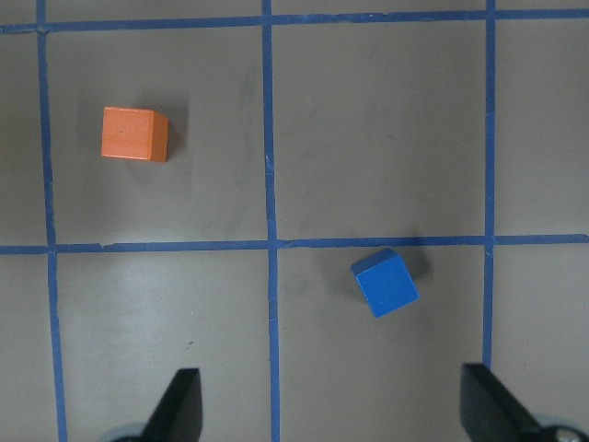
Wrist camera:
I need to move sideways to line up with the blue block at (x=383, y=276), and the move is 0.07 m to the right.
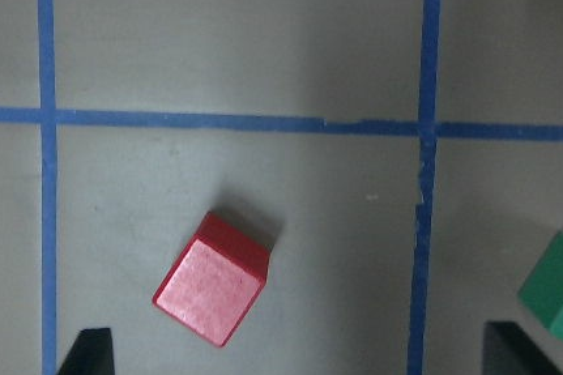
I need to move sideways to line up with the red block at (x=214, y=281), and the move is 0.03 m to the left.
